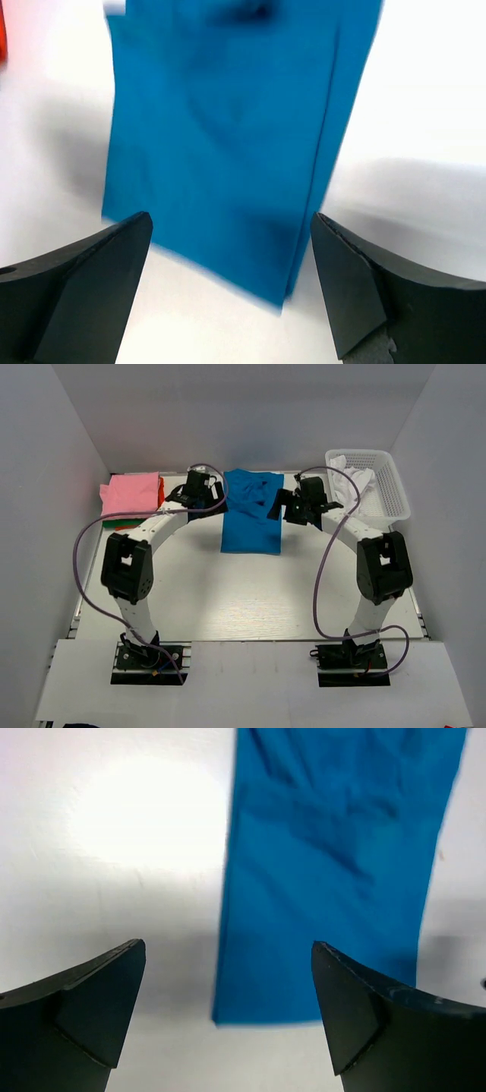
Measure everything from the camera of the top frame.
the blue t-shirt near <228, 129> offset left or right of the jaws (centimeters; count right as positive): -0.7
forward distance from the jaw tips along the gripper's pointing direction to the blue t-shirt near <228, 129> (centimeters): 11.3
